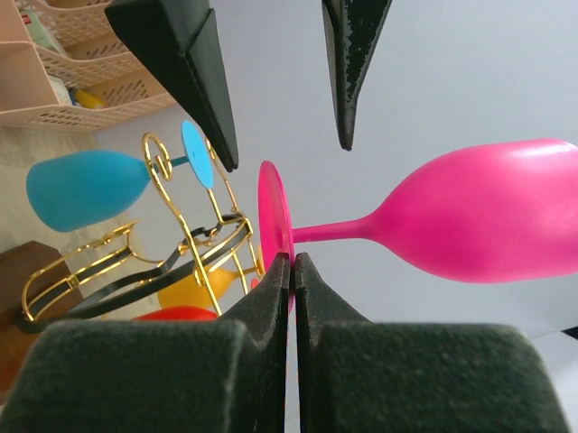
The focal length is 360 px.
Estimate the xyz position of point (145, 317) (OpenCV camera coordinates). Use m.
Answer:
(-0.191, 0.124, 0.451)

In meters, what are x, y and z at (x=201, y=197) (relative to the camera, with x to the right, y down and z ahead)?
(-0.207, -0.054, 0.788)

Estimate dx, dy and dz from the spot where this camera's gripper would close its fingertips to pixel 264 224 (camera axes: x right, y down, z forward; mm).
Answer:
(-15, -14, 40)

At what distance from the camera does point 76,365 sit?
0.106ft

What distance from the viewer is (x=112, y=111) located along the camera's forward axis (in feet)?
2.04

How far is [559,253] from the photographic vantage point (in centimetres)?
17.1

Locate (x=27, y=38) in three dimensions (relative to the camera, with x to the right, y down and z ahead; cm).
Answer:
(-35.2, -24.1, 46.2)

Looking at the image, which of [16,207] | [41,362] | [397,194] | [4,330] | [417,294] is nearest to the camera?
[41,362]

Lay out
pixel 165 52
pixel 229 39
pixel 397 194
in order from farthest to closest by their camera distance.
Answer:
pixel 229 39 → pixel 397 194 → pixel 165 52

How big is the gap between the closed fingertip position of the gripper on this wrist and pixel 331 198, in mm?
665

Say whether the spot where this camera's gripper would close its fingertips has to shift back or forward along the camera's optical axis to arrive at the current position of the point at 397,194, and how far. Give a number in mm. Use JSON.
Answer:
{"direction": "forward", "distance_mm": 37}

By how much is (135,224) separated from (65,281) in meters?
0.34

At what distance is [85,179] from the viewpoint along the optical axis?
36.0cm

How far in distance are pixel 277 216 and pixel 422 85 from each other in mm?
717

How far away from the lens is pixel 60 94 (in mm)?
583

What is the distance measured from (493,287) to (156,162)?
895 millimetres

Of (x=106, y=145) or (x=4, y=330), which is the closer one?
(x=4, y=330)

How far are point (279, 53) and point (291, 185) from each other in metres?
0.28

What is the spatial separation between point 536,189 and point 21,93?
0.59m

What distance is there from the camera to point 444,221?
0.17 meters

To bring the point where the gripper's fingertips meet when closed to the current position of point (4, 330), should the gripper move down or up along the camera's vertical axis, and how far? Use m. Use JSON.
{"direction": "down", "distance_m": 0.101}

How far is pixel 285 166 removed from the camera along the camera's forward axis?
78.5 cm

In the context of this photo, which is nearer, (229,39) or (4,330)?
(4,330)

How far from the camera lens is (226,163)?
0.564 ft

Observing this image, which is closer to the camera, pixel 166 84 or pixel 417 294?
pixel 166 84

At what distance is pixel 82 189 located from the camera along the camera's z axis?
361 millimetres

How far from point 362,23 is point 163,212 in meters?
0.73
